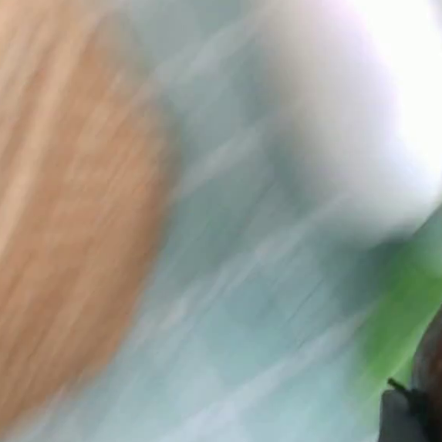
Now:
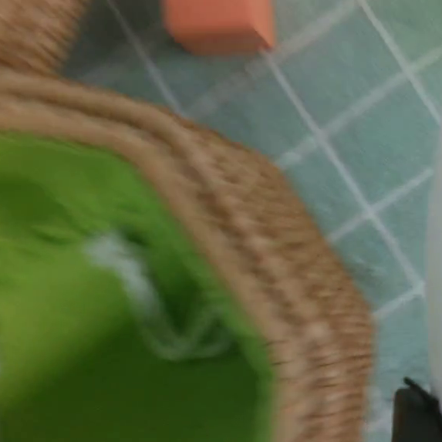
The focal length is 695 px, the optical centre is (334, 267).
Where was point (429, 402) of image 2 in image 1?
on the gripper
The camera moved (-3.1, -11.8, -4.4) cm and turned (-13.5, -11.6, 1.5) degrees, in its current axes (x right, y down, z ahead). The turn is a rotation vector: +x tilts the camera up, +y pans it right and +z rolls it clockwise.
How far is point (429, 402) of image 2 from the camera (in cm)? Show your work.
In image 1: it moves with the camera, so can't triangulate
Depth: about 10.7 cm
